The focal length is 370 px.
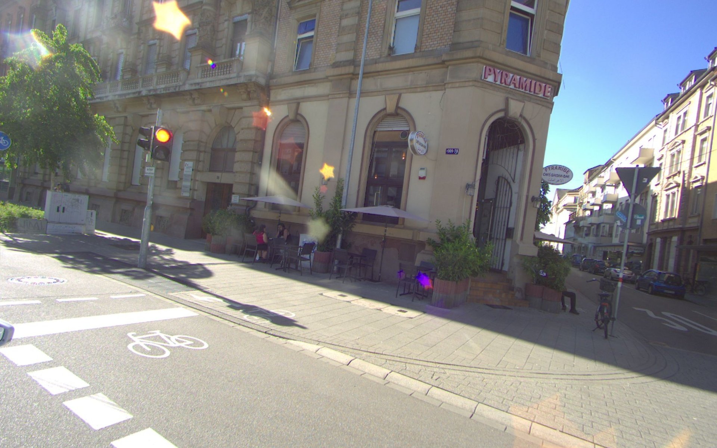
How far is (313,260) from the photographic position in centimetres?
1167

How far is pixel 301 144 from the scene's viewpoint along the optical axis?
13279 mm

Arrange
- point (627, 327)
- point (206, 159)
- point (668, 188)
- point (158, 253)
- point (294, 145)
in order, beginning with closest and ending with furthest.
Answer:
1. point (627, 327)
2. point (158, 253)
3. point (294, 145)
4. point (206, 159)
5. point (668, 188)

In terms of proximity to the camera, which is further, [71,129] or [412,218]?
[71,129]

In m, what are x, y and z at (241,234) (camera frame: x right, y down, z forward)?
(-3.97, 0.01, 12.32)

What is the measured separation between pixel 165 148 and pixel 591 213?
71859mm

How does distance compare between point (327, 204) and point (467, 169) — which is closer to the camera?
point (467, 169)

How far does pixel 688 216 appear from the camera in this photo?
2728cm

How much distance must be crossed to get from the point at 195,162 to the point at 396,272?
10522 millimetres

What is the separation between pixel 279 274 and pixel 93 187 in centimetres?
1770

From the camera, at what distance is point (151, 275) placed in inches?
317

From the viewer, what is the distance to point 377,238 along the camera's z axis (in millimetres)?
11282

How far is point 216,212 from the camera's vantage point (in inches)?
519

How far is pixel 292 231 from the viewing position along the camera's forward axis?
13114mm

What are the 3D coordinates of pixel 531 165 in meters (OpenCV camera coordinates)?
(4.87, -1.86, 10.49)

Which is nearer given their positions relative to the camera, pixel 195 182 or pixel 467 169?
pixel 467 169

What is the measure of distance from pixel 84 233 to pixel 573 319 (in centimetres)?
1659

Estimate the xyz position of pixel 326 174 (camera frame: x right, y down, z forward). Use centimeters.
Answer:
(-112, -189, 1228)

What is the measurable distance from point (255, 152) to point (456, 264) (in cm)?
925

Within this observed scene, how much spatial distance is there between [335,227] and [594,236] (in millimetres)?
59356

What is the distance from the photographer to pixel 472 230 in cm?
1003

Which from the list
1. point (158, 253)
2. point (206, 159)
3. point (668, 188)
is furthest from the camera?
point (668, 188)

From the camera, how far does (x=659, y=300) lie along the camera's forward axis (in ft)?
61.9
